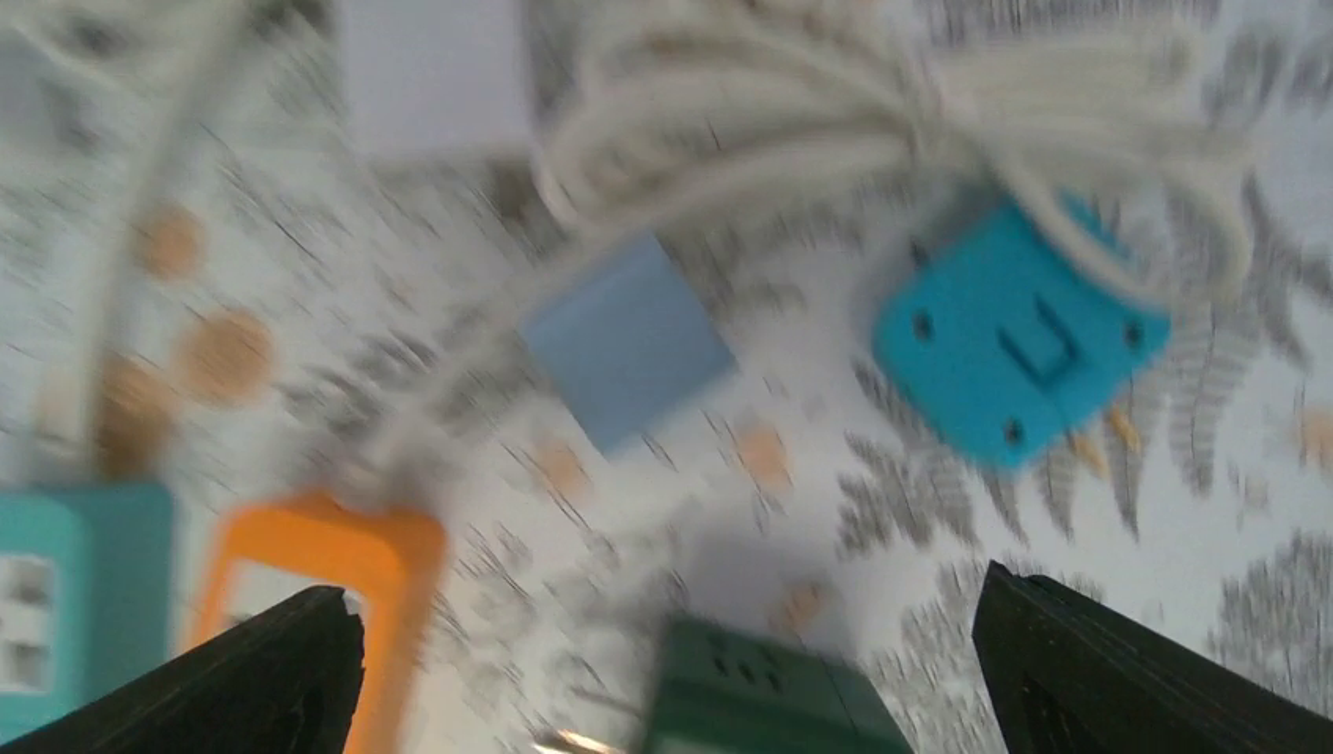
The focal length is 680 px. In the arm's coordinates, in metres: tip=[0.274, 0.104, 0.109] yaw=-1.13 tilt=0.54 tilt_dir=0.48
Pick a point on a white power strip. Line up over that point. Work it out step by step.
White power strip: at (433, 51)
Where the gripper would land: (696, 535)
Error right in the picture ~ -0.066 m
Error up in the picture ~ 0.126 m
Picture right, in the arm's axes = (cos(yaw), sin(yaw)) = (cos(-1.13), sin(-1.13)) = (0.427, -0.904)
Picture up, in the arm's axes = (-sin(yaw), cos(yaw)) = (0.904, 0.427)
Move = error right * picture right + error up * picture up = -0.066 * (0.427, -0.904) + 0.126 * (0.904, 0.427) = (0.086, 0.113) m
Goal = tip + move = (0.274, 0.104) + (0.086, 0.113) = (0.360, 0.217) m
Distance to move = sqrt(0.086**2 + 0.113**2) = 0.142 m
Lined up already (within 0.02 m)? 0.142 >= 0.02, so no
